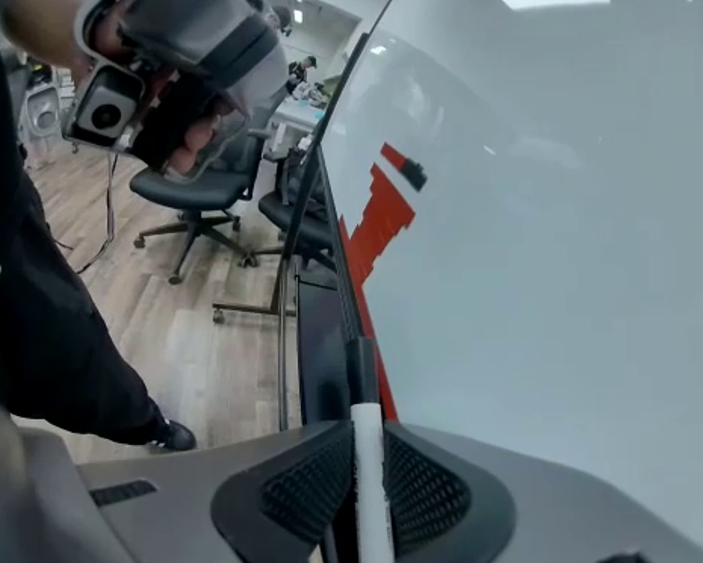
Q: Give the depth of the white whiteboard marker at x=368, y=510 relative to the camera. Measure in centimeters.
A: 8.1 cm
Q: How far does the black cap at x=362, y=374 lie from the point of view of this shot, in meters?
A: 0.112 m
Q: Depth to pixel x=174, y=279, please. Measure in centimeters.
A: 106.5 cm
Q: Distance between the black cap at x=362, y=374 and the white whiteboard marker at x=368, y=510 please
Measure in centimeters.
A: 7.2 cm
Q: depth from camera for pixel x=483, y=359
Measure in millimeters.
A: 77 mm
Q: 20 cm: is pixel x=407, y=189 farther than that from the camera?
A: nope
